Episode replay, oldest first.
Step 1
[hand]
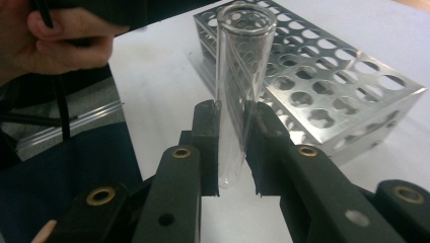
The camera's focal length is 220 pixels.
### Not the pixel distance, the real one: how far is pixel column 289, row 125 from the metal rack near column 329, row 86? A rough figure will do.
About 0.05 m

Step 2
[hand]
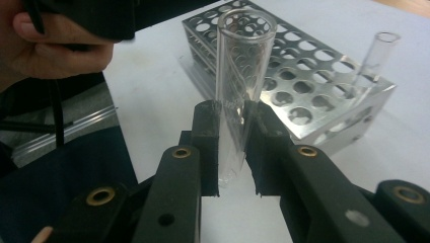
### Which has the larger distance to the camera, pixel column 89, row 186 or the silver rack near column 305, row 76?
Pixel column 89, row 186

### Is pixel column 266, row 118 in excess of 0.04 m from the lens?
Yes

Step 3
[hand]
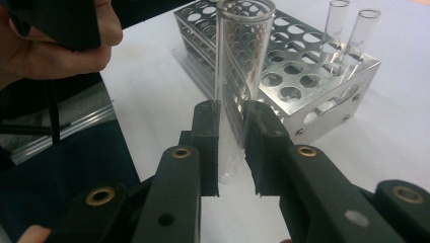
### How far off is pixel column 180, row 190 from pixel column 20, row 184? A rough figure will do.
About 0.34 m

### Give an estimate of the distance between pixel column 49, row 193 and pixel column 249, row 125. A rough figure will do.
About 0.31 m

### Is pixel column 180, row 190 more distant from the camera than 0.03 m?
Yes

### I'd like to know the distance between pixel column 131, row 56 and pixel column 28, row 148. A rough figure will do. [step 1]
About 1.18 m

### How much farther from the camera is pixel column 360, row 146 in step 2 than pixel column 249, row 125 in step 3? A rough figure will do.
0.14 m

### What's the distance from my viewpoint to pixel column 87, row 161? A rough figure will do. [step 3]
About 0.31 m

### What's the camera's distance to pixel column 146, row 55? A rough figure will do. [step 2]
About 0.40 m

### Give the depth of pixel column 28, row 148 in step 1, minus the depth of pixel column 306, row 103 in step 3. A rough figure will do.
0.99 m

